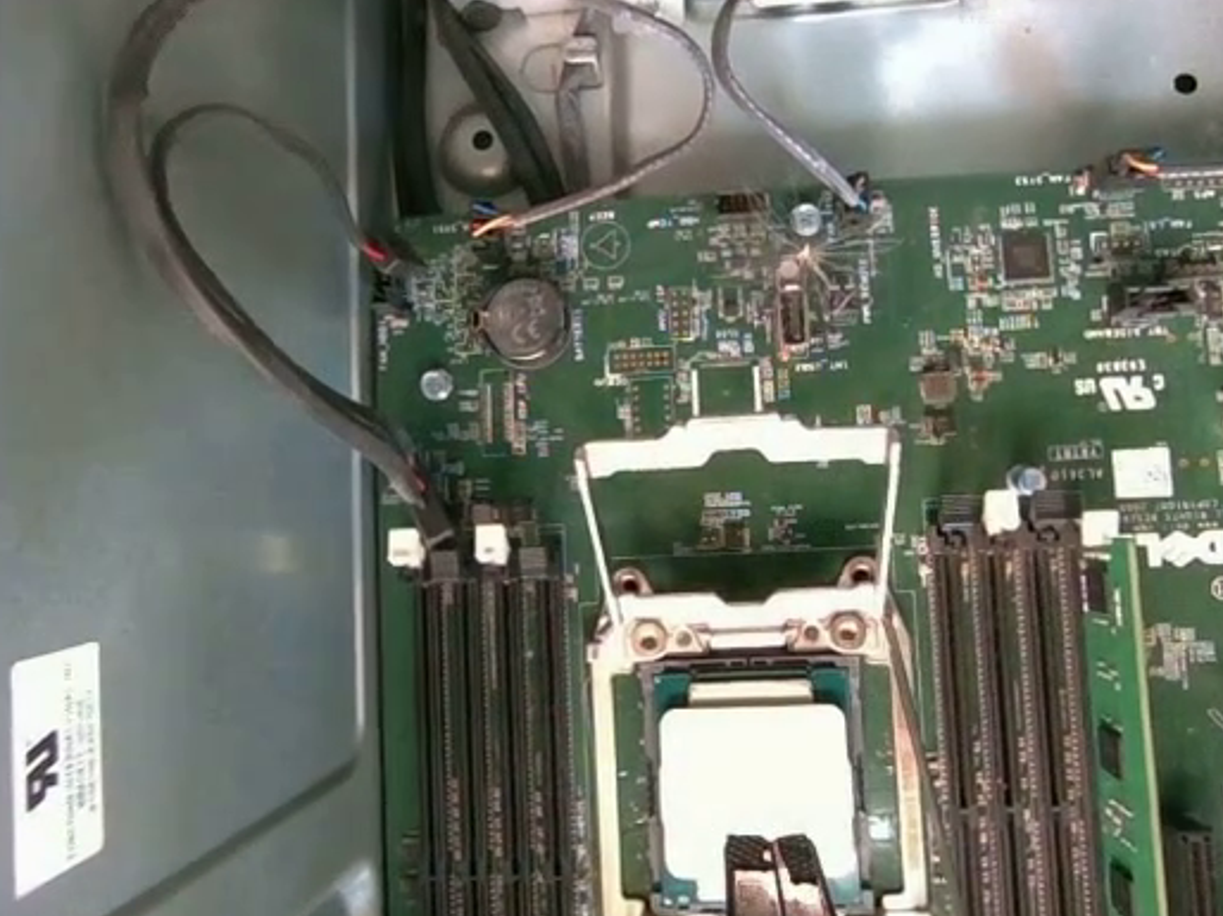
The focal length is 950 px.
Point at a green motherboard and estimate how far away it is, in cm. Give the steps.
Pixel: (1133, 389)
Edge pixels: (894, 184), (894, 912)
Span in the image = 912 - 184 = 728 px
True span ≈ 17.2 cm
Depth = focal length · true span / span in the image = 950 · 17.2 / 728 = 22.4 cm
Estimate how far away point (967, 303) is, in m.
0.229
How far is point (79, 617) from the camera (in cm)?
13.3
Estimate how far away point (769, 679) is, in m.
0.219
